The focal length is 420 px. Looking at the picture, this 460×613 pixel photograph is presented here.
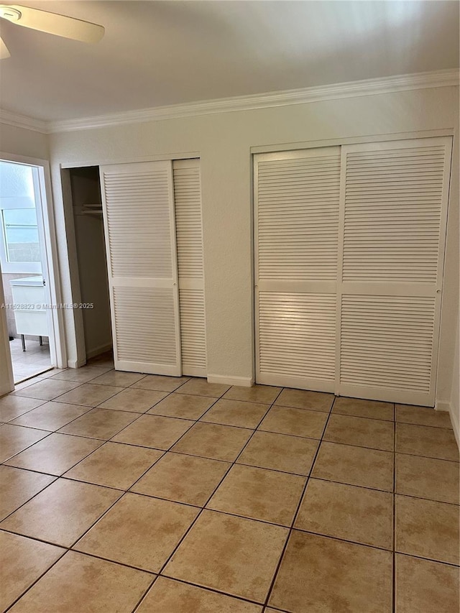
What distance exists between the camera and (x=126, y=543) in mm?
1938

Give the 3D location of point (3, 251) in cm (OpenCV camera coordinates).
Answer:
(-293, -72, 543)

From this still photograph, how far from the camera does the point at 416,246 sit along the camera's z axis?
314 centimetres

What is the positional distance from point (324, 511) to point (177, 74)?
2810 millimetres

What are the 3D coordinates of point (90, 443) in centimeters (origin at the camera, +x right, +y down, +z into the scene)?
(-95, 93, 285)

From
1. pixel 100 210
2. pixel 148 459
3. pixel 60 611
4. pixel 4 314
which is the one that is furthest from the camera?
pixel 100 210

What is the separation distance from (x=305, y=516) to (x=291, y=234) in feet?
7.12

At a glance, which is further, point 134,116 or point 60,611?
point 134,116

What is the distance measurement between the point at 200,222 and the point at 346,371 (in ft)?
5.94

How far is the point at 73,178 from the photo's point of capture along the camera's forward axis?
14.5 ft

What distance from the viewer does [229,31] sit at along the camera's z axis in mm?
2225

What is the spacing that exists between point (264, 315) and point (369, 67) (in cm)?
200

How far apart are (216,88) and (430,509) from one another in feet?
9.95

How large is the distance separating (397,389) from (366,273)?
96 centimetres

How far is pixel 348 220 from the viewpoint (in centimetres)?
329

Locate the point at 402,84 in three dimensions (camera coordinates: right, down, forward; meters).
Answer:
(1.21, -1.56, 2.95)

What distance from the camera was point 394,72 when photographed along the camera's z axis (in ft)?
9.36

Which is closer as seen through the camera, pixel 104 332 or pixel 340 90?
pixel 340 90

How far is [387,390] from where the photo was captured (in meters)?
3.38

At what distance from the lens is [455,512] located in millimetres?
2086

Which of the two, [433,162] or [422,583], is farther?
[433,162]

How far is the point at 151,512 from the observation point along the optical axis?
7.02 feet

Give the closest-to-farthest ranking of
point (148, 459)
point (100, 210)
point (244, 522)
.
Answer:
point (244, 522), point (148, 459), point (100, 210)
